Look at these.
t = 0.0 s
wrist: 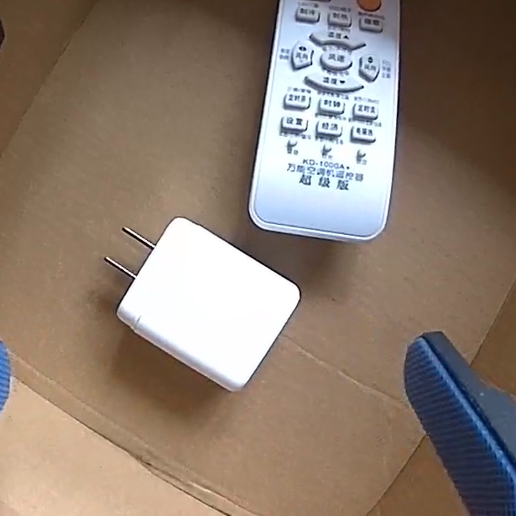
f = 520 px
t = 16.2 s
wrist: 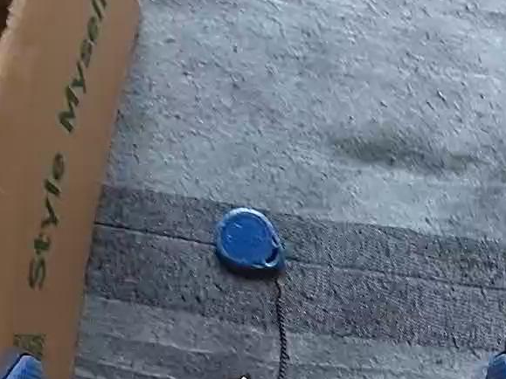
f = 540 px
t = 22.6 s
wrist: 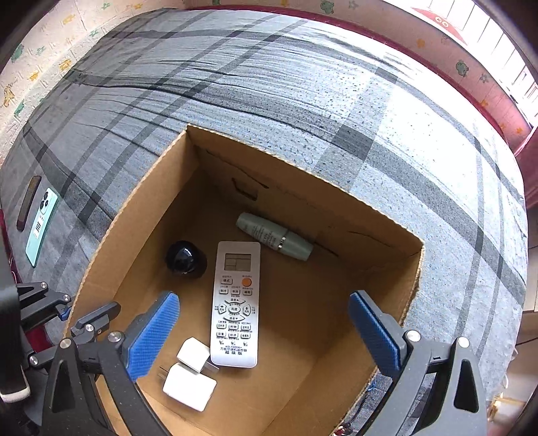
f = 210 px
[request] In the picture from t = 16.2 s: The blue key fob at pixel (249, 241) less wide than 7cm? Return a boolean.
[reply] true
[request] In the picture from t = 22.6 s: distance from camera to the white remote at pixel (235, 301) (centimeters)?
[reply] ~19.8cm
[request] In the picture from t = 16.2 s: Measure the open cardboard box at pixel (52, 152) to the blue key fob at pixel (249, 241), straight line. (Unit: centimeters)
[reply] ~9.8cm
